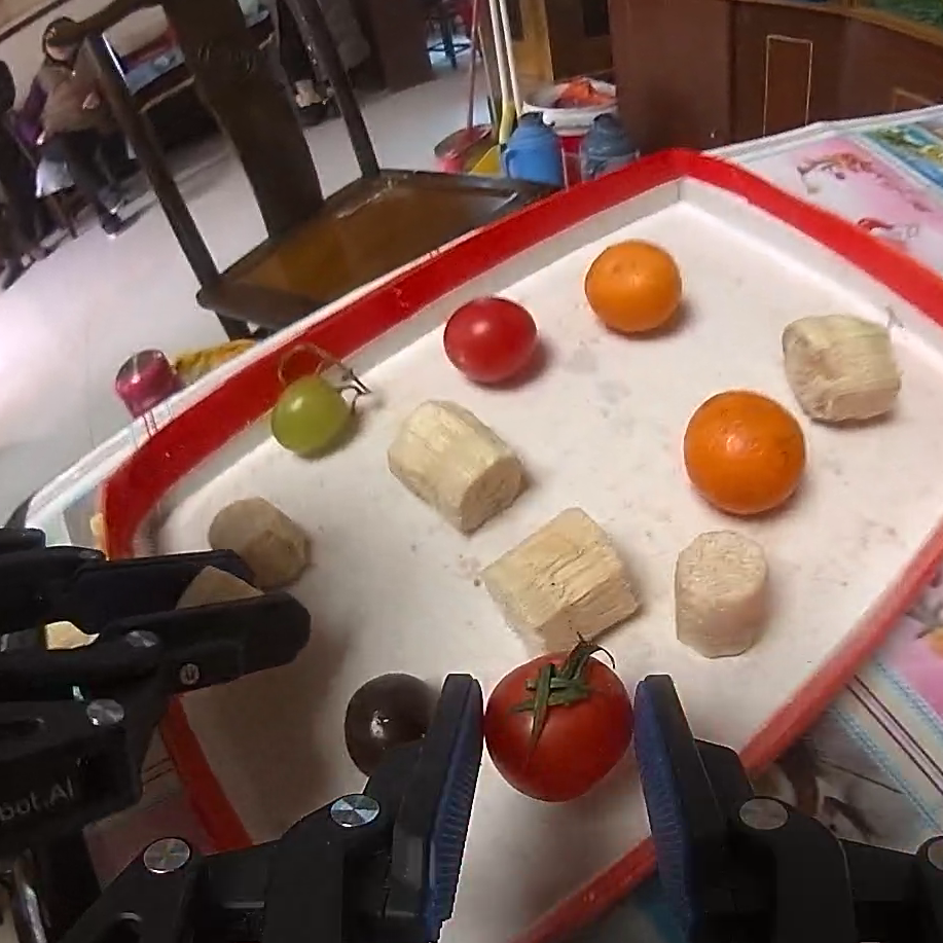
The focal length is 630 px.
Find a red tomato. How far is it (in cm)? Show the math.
Position in the image: (491, 335)
Edge pixels: (459, 369), (522, 306)
Span in pixels = sqrt((522 - 459)^2 + (369 - 306)^2) = 89 px
Actual span ≈ 3.0 cm
Distance = focal length * actual span / span in pixels = 630 * 3.0 / 89 = 21.2 cm
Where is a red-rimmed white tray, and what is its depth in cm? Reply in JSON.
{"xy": [393, 595], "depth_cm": 17.8}
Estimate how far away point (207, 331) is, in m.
1.61
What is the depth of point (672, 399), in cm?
20.9
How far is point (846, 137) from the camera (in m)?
0.32
